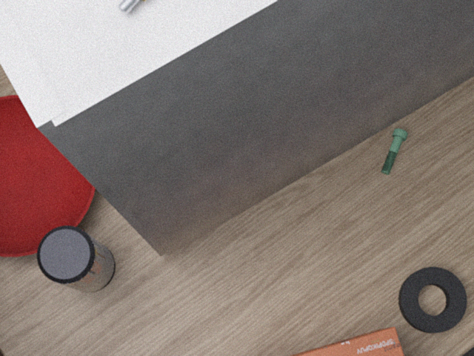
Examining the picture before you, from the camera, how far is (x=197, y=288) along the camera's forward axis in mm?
937

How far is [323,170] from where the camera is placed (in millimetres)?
959

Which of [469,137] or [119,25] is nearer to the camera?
[119,25]

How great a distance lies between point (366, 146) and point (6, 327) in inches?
16.62

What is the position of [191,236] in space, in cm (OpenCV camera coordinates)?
(-4.6, 6.0, 91.1)

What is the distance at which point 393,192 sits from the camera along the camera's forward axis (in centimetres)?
95.3

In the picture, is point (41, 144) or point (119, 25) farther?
point (41, 144)

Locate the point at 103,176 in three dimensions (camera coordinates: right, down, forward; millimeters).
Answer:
(-77, -1, 517)

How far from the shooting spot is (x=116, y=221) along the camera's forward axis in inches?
37.47

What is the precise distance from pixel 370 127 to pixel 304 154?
105mm

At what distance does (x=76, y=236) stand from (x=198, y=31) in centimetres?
44.6

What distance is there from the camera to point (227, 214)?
907 millimetres

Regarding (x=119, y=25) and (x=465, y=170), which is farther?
(x=465, y=170)

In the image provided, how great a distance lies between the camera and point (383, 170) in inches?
37.28

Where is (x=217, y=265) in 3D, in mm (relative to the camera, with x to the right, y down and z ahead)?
(-21, 91, 942)

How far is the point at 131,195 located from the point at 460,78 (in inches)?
18.46

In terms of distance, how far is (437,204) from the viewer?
0.95 meters

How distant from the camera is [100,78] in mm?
400

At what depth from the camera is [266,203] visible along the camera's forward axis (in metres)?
0.95

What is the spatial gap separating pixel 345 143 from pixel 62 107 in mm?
544

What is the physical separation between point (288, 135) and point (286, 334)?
0.29 m
